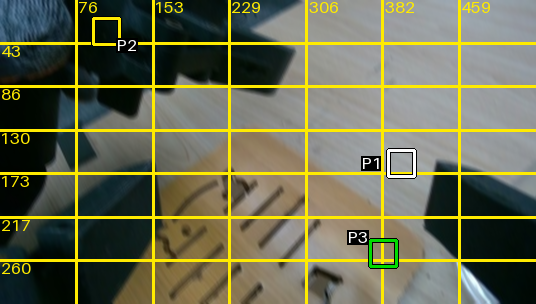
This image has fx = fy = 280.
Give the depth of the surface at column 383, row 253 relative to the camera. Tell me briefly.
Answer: Close to 143 mm.
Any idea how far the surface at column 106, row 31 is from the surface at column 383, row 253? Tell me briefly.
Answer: My estimate is 155 mm.
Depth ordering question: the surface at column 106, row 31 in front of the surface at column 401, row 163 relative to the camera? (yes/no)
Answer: Yes
